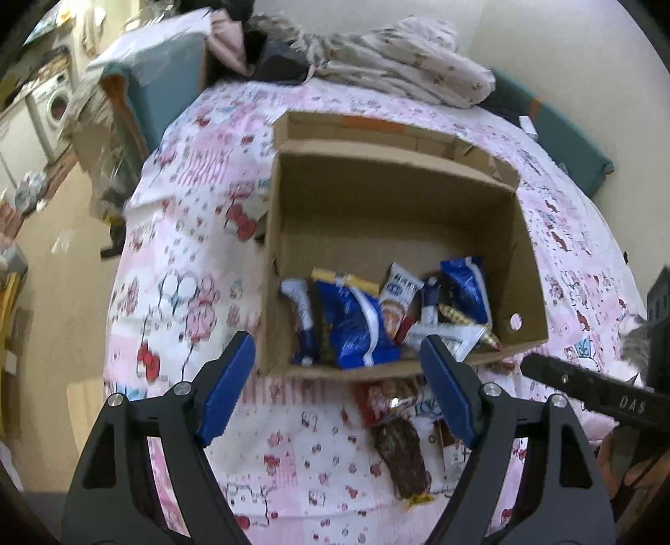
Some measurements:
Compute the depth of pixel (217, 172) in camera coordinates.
around 0.38 meters

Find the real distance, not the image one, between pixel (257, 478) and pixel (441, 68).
around 1.16 meters

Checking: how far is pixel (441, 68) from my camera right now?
around 0.68 meters

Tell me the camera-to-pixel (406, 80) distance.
around 0.74 meters

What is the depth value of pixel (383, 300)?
around 0.27 meters

